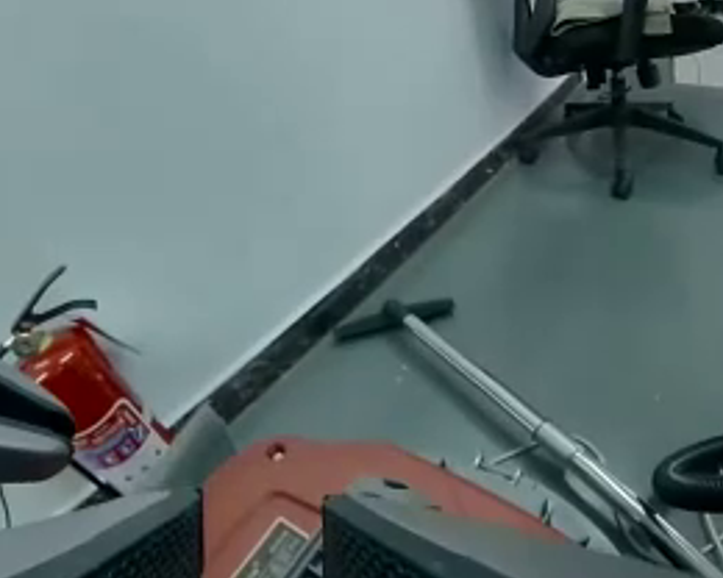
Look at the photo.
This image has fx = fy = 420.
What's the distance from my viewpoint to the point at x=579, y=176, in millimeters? Around 1283 mm.
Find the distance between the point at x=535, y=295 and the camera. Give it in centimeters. Around 93.1 cm.
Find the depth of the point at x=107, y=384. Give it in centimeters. Around 47.7 cm.
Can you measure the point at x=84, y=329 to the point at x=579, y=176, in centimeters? Around 138.5 cm.
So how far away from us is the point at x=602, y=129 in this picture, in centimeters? Around 149.9 cm.
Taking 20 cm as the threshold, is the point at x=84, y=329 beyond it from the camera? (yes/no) Yes.
